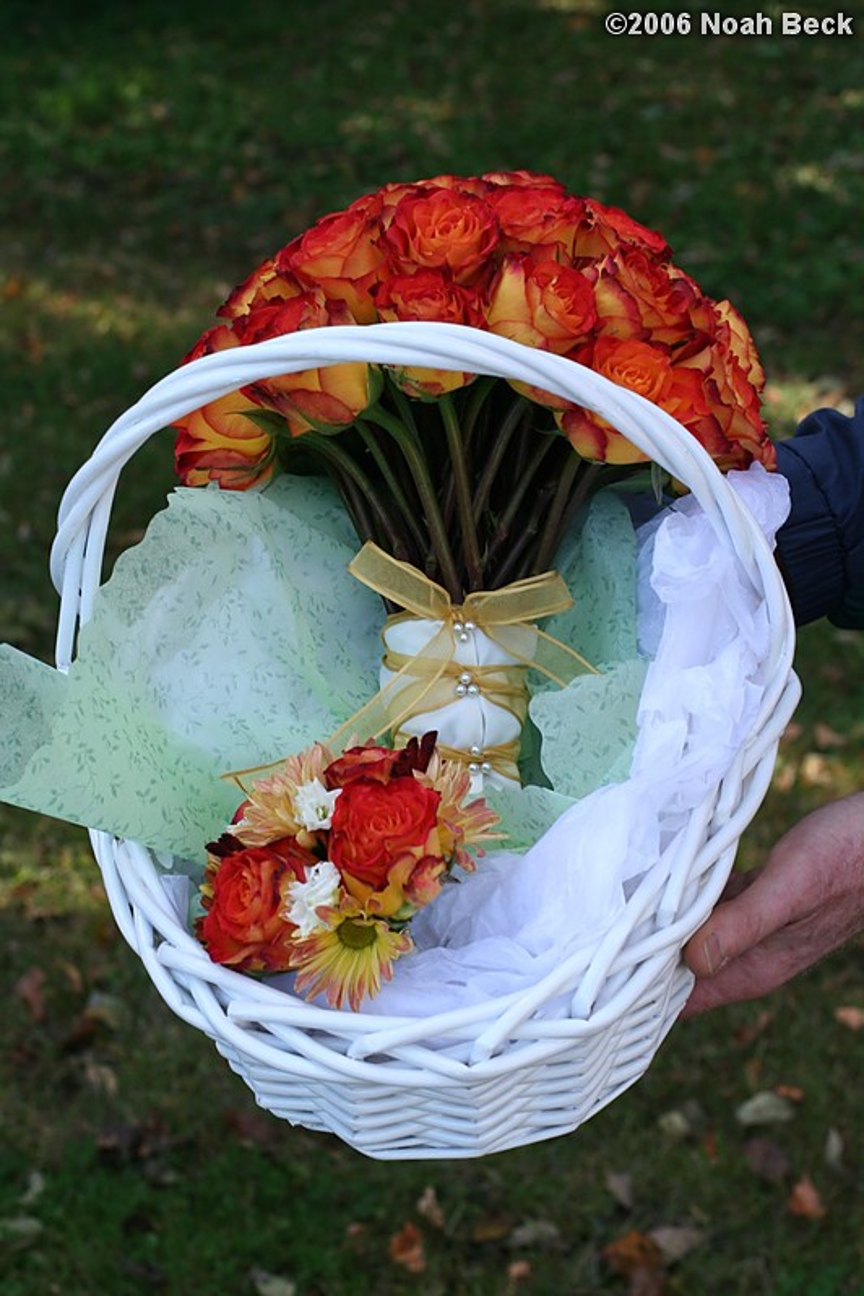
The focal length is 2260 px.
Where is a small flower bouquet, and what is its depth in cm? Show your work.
Pixel: (340, 864)
Endpoints: (216, 962), (463, 767)
Apparent span = √((463 − 216)² + (962 − 767)²) = 315 px
Actual span ≈ 15.7 cm
Distance from the camera = focal length × actual span ÷ apparent span = 2260 × 15.7 ÷ 315 = 112.6 cm
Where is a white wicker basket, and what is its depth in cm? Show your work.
Pixel: (488, 1038)
Endpoints: (384, 330), (475, 1155)
Apparent span = √((475 − 384)² + (1155 − 330)²) = 830 px
Actual span ≈ 41.0 cm
Distance from the camera = focal length × actual span ÷ apparent span = 2260 × 41.0 ÷ 830 = 111.6 cm
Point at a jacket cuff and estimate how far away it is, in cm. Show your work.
Pixel: (809, 541)
Endpoints: (794, 442), (819, 617)
Apparent span = √((819 − 794)² + (617 − 442)²) = 177 px
Actual span ≈ 10.9 cm
Distance from the camera = focal length × actual span ÷ apparent span = 2260 × 10.9 ÷ 177 = 139.2 cm
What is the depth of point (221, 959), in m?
1.120
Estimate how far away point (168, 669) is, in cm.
126.4
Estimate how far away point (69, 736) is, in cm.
118.2
